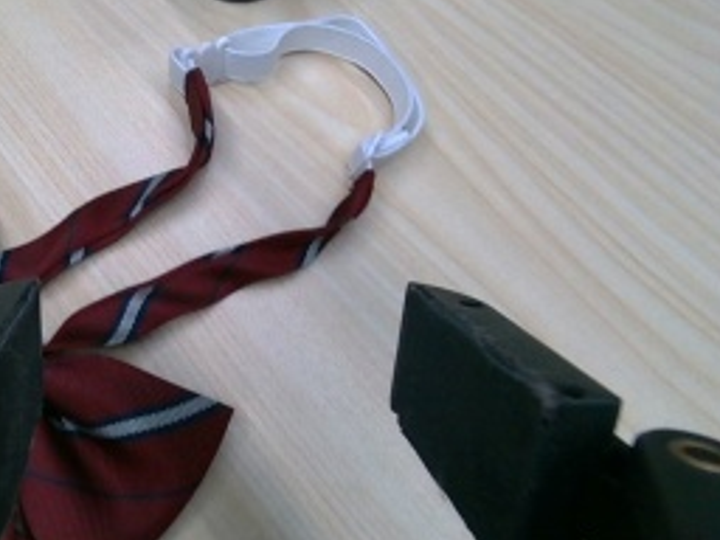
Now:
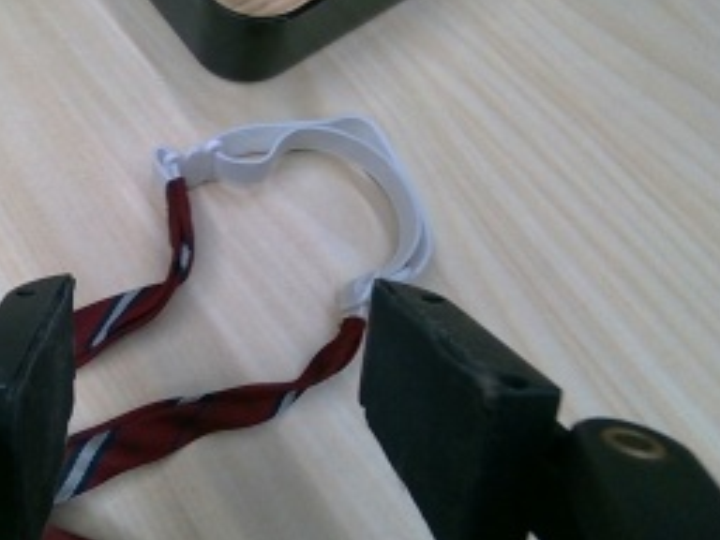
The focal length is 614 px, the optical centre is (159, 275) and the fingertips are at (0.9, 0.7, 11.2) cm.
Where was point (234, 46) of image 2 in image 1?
out of view
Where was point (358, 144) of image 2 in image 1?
[348, 37]
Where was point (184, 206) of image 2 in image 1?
[203, 88]
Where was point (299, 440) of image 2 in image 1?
[326, 289]
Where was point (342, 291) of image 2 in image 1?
[348, 162]
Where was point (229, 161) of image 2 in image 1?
[238, 54]
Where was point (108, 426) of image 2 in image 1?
[149, 284]
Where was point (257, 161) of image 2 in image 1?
[263, 52]
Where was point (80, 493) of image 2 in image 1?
[133, 338]
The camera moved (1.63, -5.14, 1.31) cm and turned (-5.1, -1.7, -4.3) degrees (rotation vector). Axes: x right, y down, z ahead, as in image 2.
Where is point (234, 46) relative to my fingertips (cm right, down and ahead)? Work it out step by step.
Match in image 1: out of view, so can't triangulate
Depth by eye ≈ 17.3 cm
Right of the camera = (x - centre x) * depth / focal length = (234 - 159) * 17.3 / 614 = 2.1 cm
Down from the camera = (y - centre y) * depth / focal length = (46 - 275) * 17.3 / 614 = -6.5 cm
From the fingertips = (right, down, depth) - fingertips = (2.1, -6.5, 17.3) - (0.9, 0.7, 11.2) = (1.2, -7.2, 6.1) cm
Would closing now pinch that exact spot? no
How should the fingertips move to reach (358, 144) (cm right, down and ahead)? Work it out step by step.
Match in image 1: (348, 37)
Lens distortion: small
Corrected for the turn = (348, 37) rotated by (5.1, 1.7, 4.3) degrees = (396, -15)
Shift in y = -15 - 144 = -159 px
Pixels from centre = -15 - 275 = -290 px
Depth = (focal length * move down - pixels from centre * move ahead) / shift = (614 * (-5.14) - (-290) * 1.31) / (-159) = (-3155.96 - (-379.9)) / (-159) = -2776.06 / (-159) = 17.5 cm
Right of the camera = (x - centre x) * depth / focal length = (358 - 159) * 17.5 / 614 = 5.7 cm
Down from the camera = (y - centre y) * depth / focal length = (144 - 275) * 17.5 / 614 = -3.7 cm
From the fingertips = (right, down, depth) - fingertips = (5.7, -3.7, 17.5) - (0.9, 0.7, 11.2) = (4.8, -4.4, 6.3) cm
Would closing now pinch that exact spot? no
